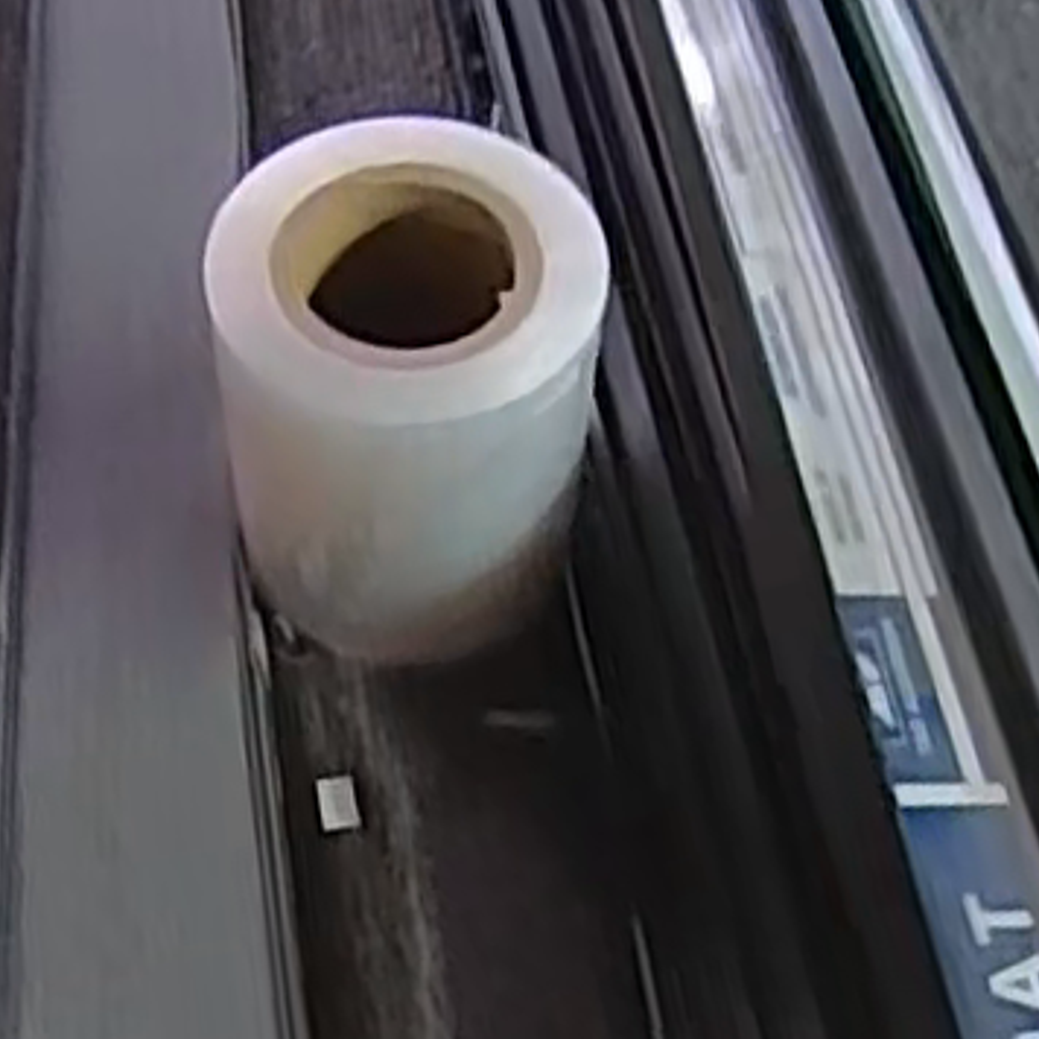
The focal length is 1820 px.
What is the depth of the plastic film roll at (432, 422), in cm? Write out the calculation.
Edge pixels: (411, 113), (411, 665)
Real size ~ 12.9 cm
Apparent size = 665 - 113 = 552 px
Distance = focal length * real size / apparent size = 1820 * 12.9 / 552 = 42.5 cm
